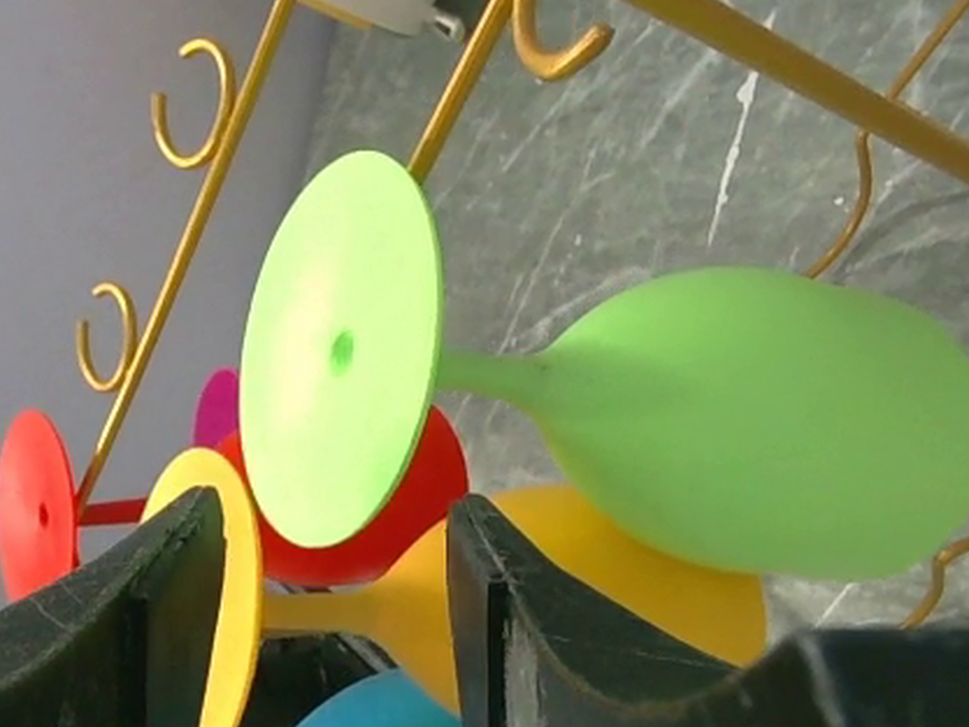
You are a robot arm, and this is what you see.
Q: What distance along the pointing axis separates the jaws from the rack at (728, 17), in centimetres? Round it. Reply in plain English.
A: 13 centimetres forward.
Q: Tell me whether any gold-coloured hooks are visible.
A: Yes, there are.
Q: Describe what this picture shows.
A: A dark two-fingered gripper is near a gold metal rack with hooks and several colourful wine-glass-shaped objects, with a marbled grey-green surface behind them.
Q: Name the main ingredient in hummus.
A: Chickpeas.
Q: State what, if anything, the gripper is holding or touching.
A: The gripper's fingers are on either side of the yellow glass-shaped object's stem, but it isn't clear whether they are touching it.
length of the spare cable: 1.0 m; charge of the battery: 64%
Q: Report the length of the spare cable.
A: The spare cable is 1.0 m long.
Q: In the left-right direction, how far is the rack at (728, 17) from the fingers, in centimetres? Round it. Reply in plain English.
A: 9 centimetres to the right, approximately.
